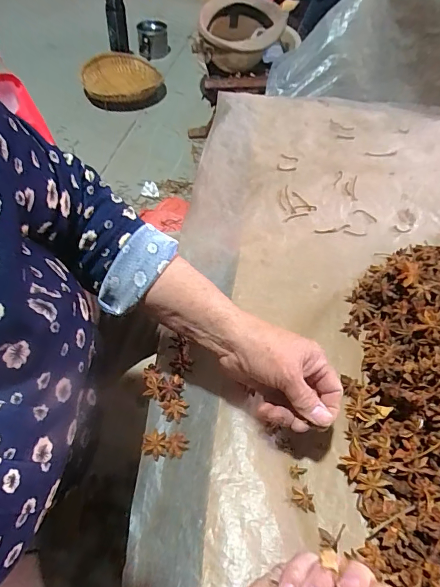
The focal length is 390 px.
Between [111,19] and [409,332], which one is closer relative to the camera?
[409,332]

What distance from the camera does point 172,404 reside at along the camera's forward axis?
414 millimetres

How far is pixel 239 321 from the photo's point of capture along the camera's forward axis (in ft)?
1.125

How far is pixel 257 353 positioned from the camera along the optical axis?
333mm

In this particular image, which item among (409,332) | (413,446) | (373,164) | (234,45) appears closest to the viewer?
(413,446)

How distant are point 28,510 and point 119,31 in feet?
6.394

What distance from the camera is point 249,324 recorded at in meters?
0.344

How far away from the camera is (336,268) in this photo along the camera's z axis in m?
0.549

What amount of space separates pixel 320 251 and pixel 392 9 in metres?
0.904

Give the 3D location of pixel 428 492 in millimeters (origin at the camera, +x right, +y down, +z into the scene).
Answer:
(187, 180, 353)

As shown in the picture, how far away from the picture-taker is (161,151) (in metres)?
1.459

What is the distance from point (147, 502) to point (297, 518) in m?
0.145

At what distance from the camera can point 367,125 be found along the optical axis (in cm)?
79.5

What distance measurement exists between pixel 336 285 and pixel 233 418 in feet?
0.778

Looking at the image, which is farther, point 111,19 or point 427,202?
point 111,19

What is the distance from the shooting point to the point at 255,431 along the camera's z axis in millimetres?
389

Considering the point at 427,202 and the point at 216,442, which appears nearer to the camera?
the point at 216,442

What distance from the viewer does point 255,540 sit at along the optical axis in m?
0.330

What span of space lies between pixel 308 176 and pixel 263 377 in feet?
1.368

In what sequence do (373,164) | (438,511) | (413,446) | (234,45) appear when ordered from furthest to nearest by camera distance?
1. (234,45)
2. (373,164)
3. (413,446)
4. (438,511)

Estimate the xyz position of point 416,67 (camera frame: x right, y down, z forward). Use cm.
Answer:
(55.8, -63.8, 122.2)

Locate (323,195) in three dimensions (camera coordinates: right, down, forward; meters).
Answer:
(0.155, -0.146, 0.622)

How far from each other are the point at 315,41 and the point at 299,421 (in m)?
1.161
